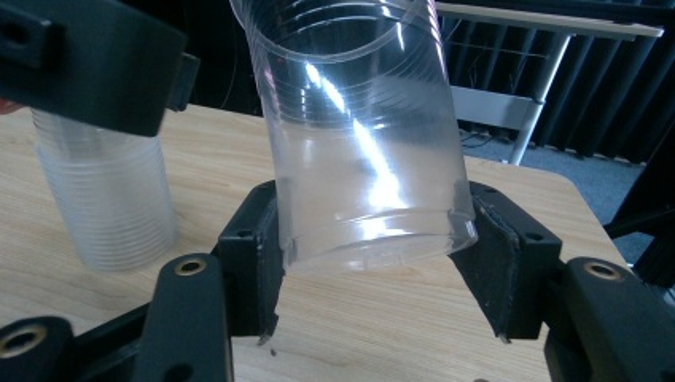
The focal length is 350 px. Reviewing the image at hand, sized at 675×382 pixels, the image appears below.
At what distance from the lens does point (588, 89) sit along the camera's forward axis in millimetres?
1882

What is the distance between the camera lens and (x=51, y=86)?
0.200 feet

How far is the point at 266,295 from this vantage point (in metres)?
0.073

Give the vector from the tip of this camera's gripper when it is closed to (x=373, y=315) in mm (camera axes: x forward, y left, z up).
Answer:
(131, -17, -82)

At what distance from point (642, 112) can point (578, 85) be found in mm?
350

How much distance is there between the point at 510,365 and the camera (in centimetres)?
22.1

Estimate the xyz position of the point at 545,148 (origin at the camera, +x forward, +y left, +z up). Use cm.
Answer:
(211.2, -127.8, 25.7)

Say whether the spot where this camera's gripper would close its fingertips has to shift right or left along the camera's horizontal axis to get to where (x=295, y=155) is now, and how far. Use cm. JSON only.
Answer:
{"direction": "left", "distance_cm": 1.8}

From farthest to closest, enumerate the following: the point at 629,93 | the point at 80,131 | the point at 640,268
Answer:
the point at 629,93, the point at 640,268, the point at 80,131

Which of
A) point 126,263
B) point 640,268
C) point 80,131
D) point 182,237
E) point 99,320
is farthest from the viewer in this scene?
point 640,268

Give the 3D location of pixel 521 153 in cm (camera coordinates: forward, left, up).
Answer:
(162.9, -87.2, 17.5)

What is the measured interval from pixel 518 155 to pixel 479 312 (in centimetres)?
159.5

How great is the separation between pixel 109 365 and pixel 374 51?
0.078 metres

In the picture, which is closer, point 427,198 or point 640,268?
point 427,198

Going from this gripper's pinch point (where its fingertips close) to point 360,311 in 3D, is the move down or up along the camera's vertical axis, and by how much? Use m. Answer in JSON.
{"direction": "down", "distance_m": 0.079}

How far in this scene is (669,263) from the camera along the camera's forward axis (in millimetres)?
1115

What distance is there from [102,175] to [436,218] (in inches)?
8.54

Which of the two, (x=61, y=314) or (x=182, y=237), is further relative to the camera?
(x=182, y=237)

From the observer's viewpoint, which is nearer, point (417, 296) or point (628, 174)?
point (417, 296)

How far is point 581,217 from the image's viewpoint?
37.5 cm

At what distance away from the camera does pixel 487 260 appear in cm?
8.2

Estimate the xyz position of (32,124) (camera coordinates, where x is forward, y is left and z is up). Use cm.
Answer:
(44.2, 39.1, 8.4)

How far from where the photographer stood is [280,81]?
0.080 metres

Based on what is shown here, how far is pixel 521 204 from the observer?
0.387 meters

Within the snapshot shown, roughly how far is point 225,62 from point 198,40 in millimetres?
144

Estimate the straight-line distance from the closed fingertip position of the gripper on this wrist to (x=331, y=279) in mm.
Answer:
168
